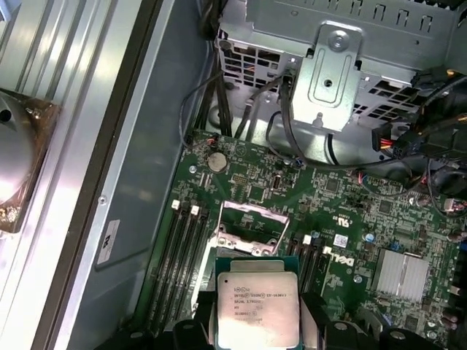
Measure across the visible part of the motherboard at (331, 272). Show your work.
Physical size ≈ 30.4 cm
Edge pixels: (160, 226), (448, 305)
Size in pixels = √((448 − 160)² + (305 − 226)²) = 299 px
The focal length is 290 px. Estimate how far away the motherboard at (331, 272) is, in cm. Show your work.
Depth = focal length × physical size / size in pixels = 290 × 30.4 / 299 = 29.5 cm
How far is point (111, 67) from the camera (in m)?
0.346
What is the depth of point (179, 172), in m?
0.311
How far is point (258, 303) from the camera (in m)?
0.144
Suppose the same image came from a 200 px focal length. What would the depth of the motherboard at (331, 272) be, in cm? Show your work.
Depth = focal length × physical size / size in pixels = 200 × 30.4 / 299 = 20.3 cm
